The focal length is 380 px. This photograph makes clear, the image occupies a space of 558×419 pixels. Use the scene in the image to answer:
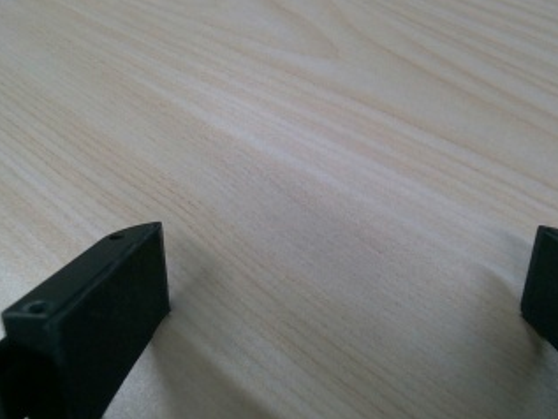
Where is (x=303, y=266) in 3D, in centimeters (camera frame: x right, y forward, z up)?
(0.7, 10.3, -1.5)

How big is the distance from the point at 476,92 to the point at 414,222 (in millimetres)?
58

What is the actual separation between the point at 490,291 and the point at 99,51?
155mm

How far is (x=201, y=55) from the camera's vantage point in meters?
0.143

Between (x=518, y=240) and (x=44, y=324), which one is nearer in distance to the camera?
(x=44, y=324)

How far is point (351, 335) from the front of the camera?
0.306 ft

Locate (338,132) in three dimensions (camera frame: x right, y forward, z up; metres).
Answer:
(0.020, 0.123, 0.025)

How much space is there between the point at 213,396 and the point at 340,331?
3.3cm

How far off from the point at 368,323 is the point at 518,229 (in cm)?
5.2

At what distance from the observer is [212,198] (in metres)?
0.114

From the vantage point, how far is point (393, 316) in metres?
0.095

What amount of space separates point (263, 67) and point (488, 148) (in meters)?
0.082

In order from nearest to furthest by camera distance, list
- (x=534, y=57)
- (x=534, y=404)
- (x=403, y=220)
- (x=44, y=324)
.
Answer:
(x=44, y=324)
(x=534, y=404)
(x=403, y=220)
(x=534, y=57)

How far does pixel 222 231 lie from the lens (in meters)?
0.109

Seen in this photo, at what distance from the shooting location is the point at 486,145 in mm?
118

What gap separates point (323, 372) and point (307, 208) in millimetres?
44

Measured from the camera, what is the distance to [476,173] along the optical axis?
4.45 inches

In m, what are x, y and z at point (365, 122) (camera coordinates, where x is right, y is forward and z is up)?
(0.029, 0.124, 0.029)

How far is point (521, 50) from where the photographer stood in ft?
0.447

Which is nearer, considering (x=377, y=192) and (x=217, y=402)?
(x=217, y=402)

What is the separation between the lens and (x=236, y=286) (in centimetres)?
10.1

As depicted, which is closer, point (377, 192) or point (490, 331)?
point (490, 331)

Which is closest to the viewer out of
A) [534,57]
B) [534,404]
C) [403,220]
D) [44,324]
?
[44,324]
